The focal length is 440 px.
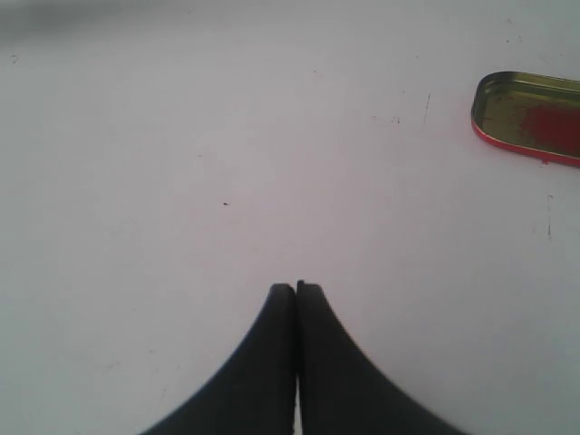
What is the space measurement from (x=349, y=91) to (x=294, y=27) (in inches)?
5.01

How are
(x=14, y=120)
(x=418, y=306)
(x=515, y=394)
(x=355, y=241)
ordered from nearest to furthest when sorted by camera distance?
(x=515, y=394) < (x=418, y=306) < (x=355, y=241) < (x=14, y=120)

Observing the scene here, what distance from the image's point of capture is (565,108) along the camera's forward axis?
0.364 m

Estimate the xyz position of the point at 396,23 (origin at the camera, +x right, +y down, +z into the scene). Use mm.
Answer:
(114, -184, 474)

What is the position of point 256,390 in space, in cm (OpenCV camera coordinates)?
(-0.5, 3.0, 7.0)

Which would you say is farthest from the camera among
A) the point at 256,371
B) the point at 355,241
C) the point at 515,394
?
the point at 355,241

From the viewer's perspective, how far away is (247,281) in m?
0.269

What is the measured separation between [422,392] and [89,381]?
170 mm

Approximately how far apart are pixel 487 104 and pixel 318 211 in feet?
0.578

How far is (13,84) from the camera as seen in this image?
43.4 cm

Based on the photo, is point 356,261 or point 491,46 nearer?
point 356,261

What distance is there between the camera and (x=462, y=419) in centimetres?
21.4

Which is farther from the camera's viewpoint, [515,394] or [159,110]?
[159,110]

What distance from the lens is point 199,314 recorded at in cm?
25.4

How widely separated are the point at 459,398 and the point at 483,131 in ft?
0.678

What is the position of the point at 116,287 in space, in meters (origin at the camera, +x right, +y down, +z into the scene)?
(-0.103, 0.054, 0.270)

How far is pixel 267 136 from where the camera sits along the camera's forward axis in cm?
36.6

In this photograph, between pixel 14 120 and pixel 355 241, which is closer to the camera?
pixel 355 241

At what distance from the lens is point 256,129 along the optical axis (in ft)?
1.224

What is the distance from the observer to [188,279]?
10.72 inches

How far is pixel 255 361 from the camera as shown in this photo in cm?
8.0

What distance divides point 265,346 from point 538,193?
288 mm
